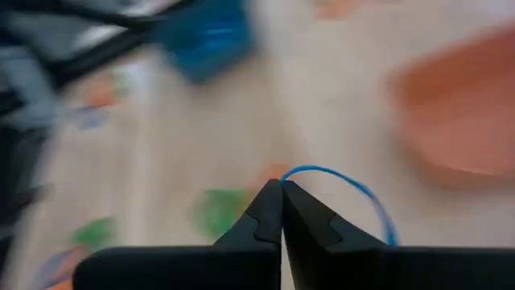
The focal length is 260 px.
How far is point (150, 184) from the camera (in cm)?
33.7
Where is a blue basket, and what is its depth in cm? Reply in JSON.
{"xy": [204, 37], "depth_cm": 42.1}
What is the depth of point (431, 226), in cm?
20.6
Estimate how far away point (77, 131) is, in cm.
46.4
